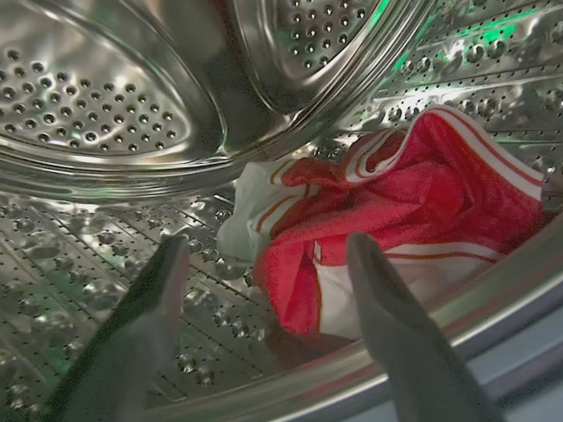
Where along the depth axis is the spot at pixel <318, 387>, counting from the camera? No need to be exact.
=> 19 cm.
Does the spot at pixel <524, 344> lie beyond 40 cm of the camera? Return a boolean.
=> False
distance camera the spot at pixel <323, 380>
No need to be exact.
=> 20 cm.
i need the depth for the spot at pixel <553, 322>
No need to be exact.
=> 17 cm.
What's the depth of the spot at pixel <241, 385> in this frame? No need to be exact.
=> 21 cm.
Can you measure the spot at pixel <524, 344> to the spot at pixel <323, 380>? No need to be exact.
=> 9 cm.
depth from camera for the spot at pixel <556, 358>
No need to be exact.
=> 17 cm.
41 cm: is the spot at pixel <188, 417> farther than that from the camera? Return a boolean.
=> False
